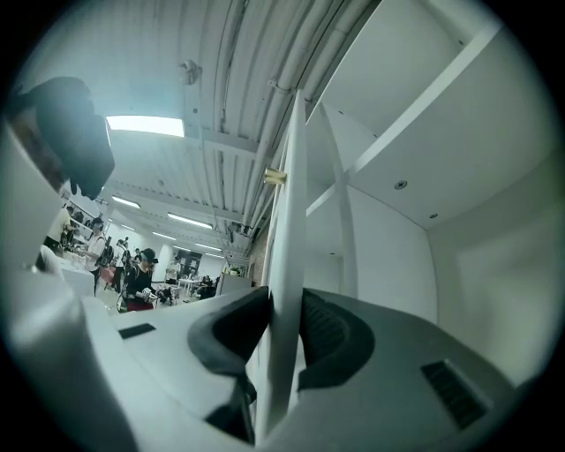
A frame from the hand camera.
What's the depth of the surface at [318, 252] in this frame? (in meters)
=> about 0.387 m
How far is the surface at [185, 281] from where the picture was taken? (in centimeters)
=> about 373.6 cm
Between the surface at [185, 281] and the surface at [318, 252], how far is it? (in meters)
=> about 5.092 m
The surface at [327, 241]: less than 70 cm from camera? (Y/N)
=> Y
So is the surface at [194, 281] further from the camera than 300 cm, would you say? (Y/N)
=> Y
